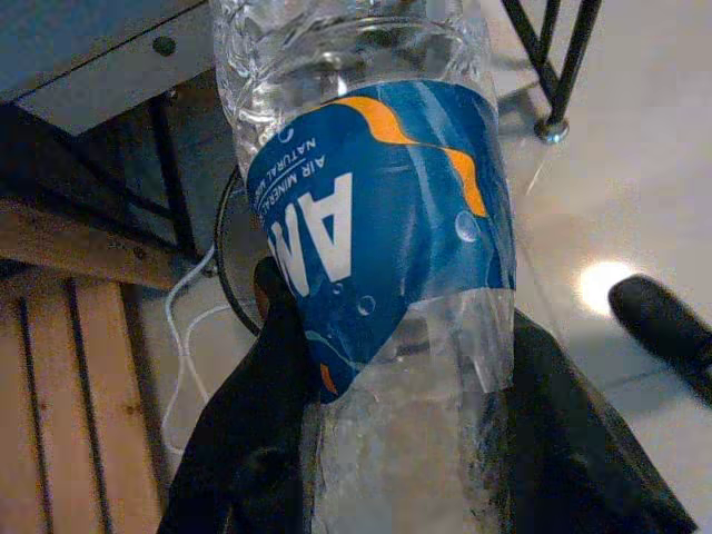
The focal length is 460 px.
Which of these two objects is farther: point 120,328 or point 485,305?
point 120,328

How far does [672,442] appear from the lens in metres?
0.54

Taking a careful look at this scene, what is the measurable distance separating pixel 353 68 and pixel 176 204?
2.286ft

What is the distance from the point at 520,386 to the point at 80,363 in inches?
29.28

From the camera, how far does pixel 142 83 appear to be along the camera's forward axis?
17.03 inches

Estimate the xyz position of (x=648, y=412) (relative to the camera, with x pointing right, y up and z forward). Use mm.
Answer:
(355, -179, 554)

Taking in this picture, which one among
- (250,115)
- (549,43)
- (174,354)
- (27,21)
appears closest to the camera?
(250,115)

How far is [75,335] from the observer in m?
0.66

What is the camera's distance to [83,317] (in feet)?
2.13

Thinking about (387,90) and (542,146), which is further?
(542,146)

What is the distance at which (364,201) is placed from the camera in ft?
0.21

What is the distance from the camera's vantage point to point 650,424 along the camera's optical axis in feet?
1.80

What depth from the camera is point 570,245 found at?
2.021 ft

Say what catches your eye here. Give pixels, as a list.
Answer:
- clear plastic water bottle (378, 245)

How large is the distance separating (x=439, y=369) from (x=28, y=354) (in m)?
0.80

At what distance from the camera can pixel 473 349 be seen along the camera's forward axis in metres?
0.06

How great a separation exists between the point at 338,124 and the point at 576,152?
0.65m

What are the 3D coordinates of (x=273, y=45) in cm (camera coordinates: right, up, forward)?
(-1.6, 4.1, 8.3)
